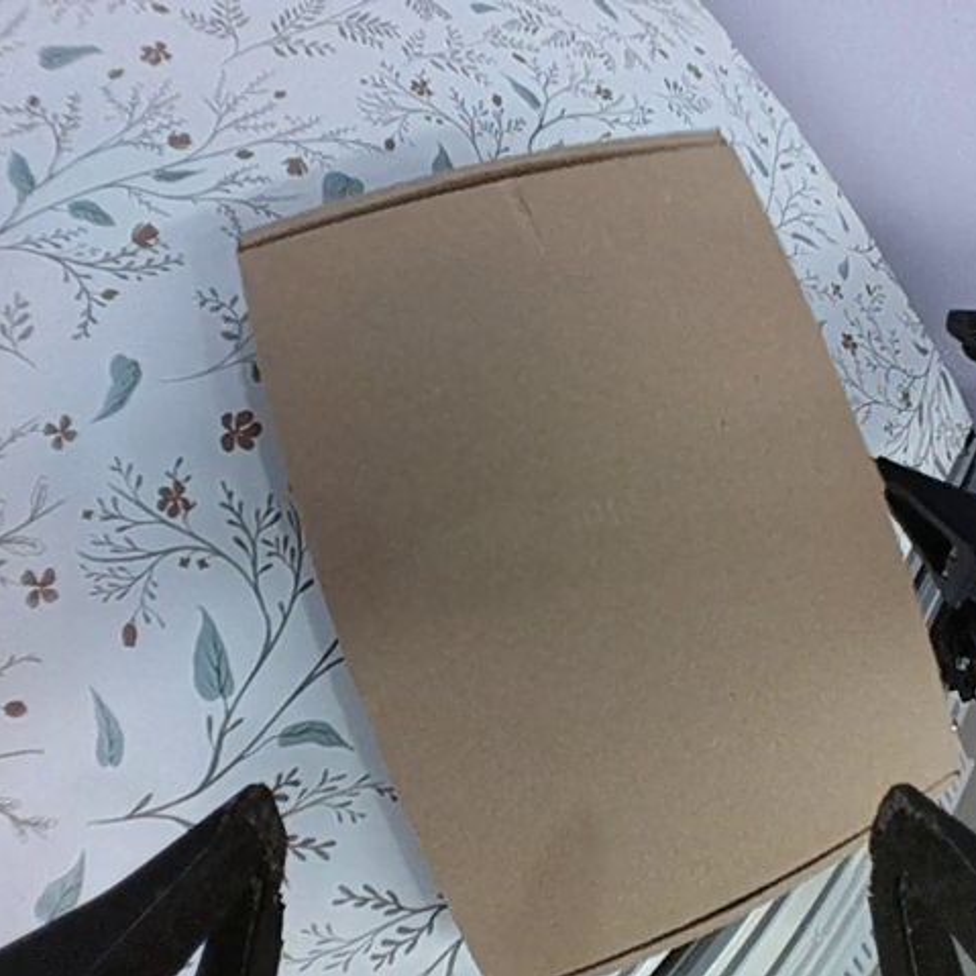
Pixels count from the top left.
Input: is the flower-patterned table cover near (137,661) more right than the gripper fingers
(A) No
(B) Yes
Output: (A)
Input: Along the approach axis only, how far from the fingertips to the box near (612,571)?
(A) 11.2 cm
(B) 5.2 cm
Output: (A)
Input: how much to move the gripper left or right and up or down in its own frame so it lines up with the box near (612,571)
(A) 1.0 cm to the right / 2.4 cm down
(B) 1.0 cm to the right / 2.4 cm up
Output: (A)
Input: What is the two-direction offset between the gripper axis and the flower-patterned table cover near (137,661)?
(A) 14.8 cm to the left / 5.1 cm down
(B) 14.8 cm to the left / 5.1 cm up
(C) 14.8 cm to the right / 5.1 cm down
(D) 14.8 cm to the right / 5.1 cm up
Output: (A)
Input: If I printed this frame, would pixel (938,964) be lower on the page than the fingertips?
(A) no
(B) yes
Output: (B)
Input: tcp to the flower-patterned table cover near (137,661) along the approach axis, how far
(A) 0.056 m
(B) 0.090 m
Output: (B)
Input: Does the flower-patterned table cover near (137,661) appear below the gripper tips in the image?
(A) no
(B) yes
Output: (A)
